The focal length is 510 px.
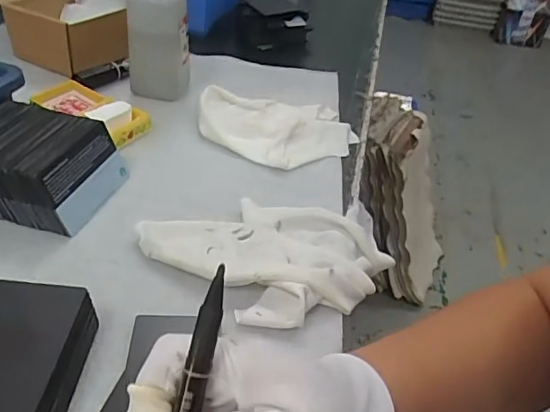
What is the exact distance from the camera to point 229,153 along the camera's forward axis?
468 mm

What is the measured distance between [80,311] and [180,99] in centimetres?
30.0

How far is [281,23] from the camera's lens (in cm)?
64.2

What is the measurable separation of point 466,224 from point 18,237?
155.6 centimetres

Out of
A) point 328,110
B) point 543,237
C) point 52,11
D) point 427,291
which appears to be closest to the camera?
point 328,110

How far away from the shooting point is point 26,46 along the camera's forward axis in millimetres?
562

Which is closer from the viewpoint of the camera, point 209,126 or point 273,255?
point 273,255

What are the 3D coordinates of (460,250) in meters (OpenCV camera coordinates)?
(0.549, 0.133, 1.545)

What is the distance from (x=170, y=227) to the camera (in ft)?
1.209

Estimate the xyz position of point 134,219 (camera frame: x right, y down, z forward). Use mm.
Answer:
(-109, 10, 396)

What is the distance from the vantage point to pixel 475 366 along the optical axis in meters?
0.298

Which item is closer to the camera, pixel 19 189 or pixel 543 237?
pixel 19 189

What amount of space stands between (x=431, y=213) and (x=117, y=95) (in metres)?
1.130

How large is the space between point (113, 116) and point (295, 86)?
0.756 feet

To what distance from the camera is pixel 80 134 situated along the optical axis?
38.8 centimetres

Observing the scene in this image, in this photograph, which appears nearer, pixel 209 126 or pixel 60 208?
pixel 60 208

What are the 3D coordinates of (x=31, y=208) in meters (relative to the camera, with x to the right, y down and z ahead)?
(-0.173, 0.002, 0.363)

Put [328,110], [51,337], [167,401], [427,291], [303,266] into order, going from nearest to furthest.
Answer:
1. [167,401]
2. [51,337]
3. [303,266]
4. [328,110]
5. [427,291]

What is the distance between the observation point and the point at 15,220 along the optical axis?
1.233ft

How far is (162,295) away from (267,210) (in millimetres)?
114

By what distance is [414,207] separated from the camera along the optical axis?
4.669 ft

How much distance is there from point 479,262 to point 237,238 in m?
1.316

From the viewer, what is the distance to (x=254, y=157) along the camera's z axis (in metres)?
0.468
